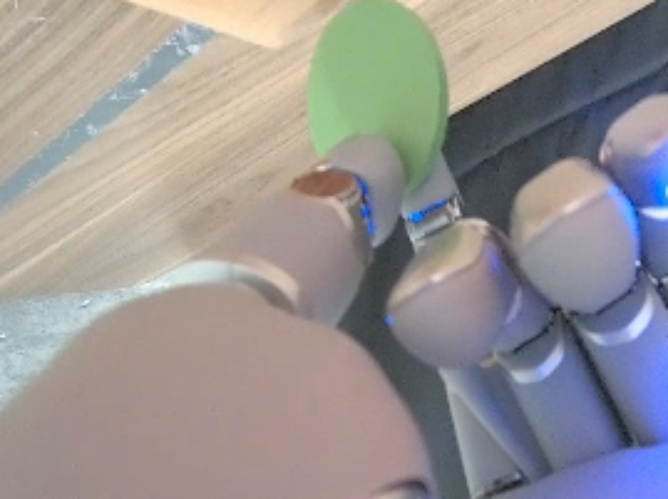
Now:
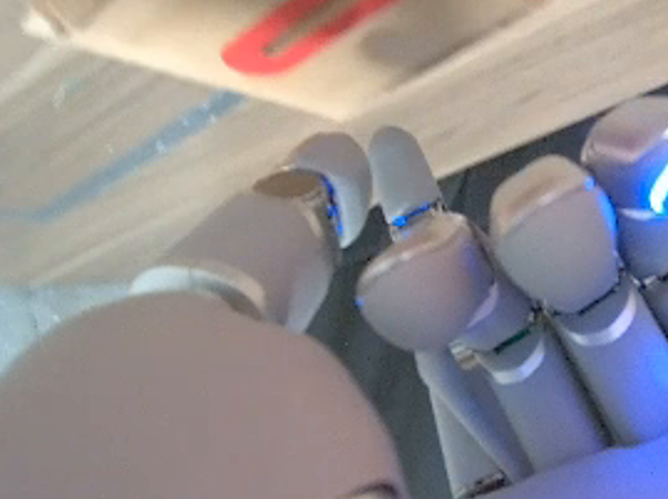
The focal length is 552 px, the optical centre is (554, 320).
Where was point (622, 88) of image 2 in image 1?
[569, 32]
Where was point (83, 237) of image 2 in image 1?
[19, 238]
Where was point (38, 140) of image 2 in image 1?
out of view
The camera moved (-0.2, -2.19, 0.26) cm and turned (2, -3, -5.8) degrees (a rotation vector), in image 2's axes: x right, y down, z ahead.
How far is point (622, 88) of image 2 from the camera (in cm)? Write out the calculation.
Same point in image 1: (569, 32)
Lens distortion: small, but non-square pixels can throw off triangulation
Estimated depth ~ 45.9 cm
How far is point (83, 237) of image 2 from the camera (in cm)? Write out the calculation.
Same point in image 1: (19, 238)
Lens distortion: small, but non-square pixels can throw off triangulation
Estimated depth ~ 47.8 cm
